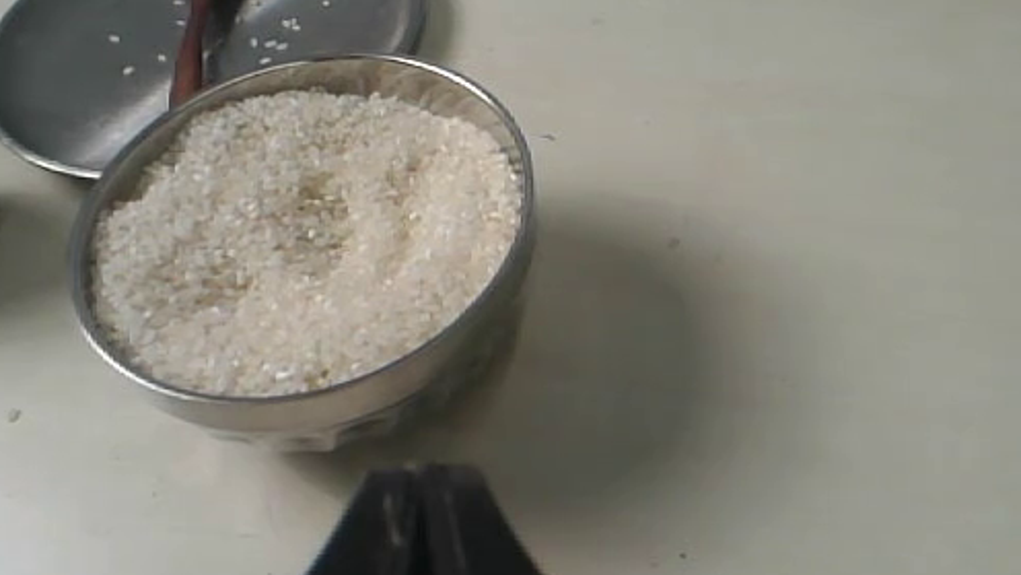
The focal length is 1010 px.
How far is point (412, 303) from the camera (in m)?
0.272
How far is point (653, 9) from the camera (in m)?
0.431
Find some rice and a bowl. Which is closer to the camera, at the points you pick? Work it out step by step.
Rice: at (311, 235), depth: about 31.4 cm
Bowl: at (371, 402), depth: about 25.8 cm
Compare the depths: 25.8 < 31.4
Closer to the camera: bowl
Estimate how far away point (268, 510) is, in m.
0.307
